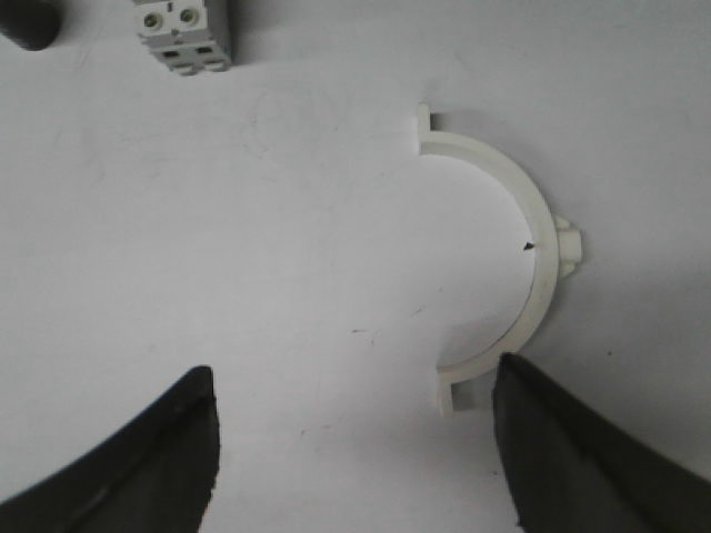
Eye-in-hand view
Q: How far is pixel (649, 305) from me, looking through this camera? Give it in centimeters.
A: roughly 27.4 centimeters
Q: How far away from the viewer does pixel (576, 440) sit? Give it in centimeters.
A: roughly 8.1 centimeters
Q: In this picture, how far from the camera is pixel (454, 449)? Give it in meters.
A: roughly 0.272 meters
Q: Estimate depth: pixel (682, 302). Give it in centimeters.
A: roughly 27.3 centimeters
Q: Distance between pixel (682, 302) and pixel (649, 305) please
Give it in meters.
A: roughly 0.016 meters
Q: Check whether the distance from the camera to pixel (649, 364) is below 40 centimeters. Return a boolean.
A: true
